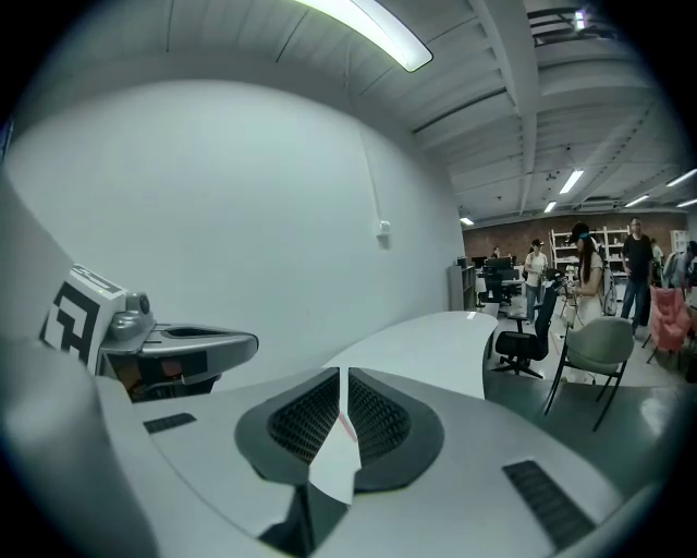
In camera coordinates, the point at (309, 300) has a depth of 663 millimeters.
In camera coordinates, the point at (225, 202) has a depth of 464 millimeters.
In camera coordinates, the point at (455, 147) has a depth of 1586 millimeters.
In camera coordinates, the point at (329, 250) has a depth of 724 millimeters.
